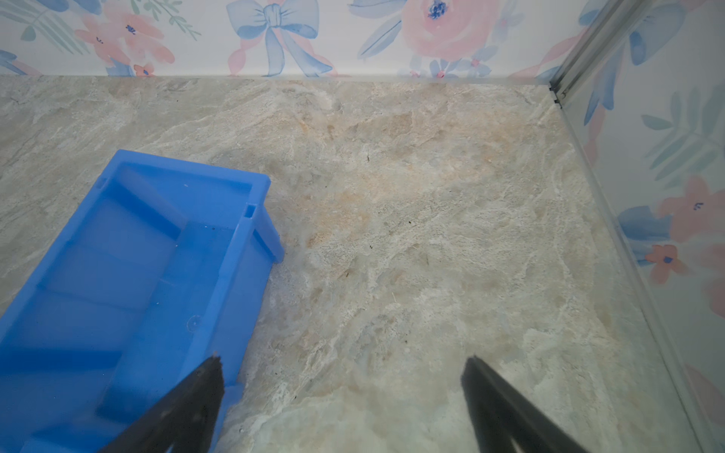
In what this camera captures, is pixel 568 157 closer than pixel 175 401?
No

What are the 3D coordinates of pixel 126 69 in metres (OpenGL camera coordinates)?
(-0.404, 0.269, -0.471)

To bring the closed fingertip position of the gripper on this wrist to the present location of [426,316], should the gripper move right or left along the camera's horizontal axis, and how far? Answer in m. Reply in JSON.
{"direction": "right", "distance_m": 0.091}

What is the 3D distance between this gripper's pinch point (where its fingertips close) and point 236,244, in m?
0.140

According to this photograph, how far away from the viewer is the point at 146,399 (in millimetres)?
251

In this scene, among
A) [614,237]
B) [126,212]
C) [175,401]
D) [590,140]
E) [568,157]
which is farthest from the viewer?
[590,140]

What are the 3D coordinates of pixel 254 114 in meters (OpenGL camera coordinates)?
(-0.147, 0.166, -0.411)

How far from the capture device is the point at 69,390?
222 mm

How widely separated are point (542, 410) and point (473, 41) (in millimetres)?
484

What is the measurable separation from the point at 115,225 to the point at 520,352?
1.382ft

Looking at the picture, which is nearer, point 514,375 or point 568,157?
point 514,375

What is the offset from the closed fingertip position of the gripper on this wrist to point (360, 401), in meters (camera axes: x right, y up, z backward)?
(0.016, -0.113, -0.156)

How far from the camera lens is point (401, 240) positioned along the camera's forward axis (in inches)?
12.54

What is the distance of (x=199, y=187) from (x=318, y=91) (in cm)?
27.1

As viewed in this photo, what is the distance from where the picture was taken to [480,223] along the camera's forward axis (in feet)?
1.072

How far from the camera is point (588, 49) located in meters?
0.399

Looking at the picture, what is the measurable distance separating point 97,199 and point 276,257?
6.40 inches

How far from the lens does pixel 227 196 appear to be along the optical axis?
25.1 cm

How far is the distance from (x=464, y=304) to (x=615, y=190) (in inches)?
12.52

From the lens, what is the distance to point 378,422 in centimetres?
24.3

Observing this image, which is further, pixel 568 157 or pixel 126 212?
pixel 568 157

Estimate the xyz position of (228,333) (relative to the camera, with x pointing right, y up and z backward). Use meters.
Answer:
(-0.100, -0.087, -0.218)

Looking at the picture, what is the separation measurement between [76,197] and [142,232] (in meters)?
0.183

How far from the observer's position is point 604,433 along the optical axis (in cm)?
23.8

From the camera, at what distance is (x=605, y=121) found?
1.304 ft

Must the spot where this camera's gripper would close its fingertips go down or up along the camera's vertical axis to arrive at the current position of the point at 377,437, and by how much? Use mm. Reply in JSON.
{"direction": "down", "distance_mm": 137}

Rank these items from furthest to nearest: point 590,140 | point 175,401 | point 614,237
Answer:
point 590,140 > point 614,237 > point 175,401
